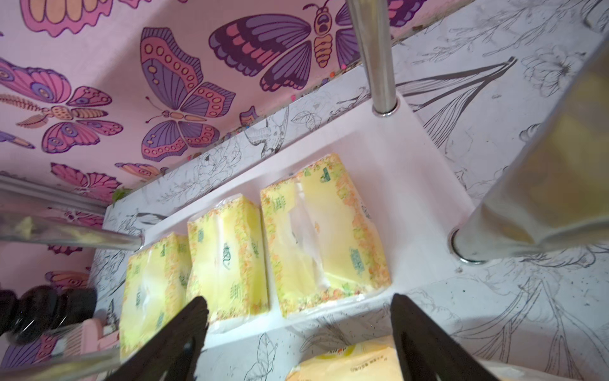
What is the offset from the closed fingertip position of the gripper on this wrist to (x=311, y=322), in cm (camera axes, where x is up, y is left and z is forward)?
(-11.3, -1.5, 18.2)

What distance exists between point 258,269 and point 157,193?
453 millimetres

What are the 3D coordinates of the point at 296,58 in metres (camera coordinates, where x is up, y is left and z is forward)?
(0.221, 0.006, 0.394)

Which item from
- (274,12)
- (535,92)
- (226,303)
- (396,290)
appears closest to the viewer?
(396,290)

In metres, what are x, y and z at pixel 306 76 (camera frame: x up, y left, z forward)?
(0.205, -0.013, 0.425)

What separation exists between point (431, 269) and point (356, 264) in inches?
2.76

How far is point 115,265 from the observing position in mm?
525

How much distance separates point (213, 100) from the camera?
443 mm

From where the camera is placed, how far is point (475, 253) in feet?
0.497

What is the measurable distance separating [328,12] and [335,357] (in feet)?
1.445

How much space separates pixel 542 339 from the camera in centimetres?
18.4

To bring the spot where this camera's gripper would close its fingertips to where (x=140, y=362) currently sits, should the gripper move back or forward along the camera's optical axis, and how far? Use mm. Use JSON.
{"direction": "back", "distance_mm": 33}

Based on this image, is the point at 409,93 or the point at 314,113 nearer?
the point at 409,93

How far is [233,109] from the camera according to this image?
1.530ft

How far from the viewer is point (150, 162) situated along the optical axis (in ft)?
1.878

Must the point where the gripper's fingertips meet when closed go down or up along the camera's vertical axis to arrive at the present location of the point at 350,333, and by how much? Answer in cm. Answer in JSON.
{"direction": "down", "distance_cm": 11.1}

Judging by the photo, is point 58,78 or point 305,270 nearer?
point 305,270

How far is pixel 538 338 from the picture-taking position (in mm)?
185

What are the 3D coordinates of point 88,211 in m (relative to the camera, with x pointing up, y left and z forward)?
(-0.070, 0.651, 0.657)

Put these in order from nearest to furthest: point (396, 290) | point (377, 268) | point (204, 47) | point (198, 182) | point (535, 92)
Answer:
point (377, 268) → point (396, 290) → point (535, 92) → point (204, 47) → point (198, 182)

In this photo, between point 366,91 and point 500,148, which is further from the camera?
point 366,91

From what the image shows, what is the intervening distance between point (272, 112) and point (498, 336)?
0.446m

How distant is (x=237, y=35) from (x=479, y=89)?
0.360m

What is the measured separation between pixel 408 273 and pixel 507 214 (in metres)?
0.112

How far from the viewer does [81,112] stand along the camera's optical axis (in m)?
0.424

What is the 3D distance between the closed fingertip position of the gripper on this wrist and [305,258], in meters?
0.093

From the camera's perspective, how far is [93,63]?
1.159ft
